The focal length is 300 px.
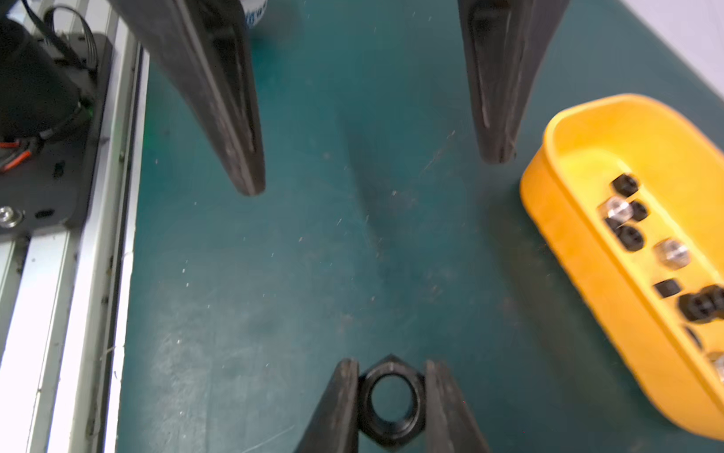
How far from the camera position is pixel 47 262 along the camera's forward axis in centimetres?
21.9

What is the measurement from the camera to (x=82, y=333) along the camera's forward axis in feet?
0.667

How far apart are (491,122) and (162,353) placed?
0.226 m

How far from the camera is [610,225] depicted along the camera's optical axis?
262mm

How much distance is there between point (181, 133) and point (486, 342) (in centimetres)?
30.7

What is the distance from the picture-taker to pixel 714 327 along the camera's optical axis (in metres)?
0.237

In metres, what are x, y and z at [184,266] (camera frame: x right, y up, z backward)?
(-0.127, -0.026, -0.227)

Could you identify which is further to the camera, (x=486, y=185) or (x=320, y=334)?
(x=486, y=185)

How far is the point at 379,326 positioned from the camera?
22.0 cm

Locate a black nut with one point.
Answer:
(390, 402)

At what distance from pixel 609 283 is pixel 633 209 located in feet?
0.395

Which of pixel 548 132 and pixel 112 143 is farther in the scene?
pixel 112 143

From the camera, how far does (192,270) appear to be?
8.91 inches

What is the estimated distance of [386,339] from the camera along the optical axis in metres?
0.216

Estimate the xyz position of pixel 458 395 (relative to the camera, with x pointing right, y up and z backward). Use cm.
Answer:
(2.5, -4.1, -7.8)

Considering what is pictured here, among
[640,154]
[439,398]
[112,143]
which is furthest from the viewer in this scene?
[640,154]

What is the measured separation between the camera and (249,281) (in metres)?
0.226

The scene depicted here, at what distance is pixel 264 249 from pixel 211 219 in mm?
49
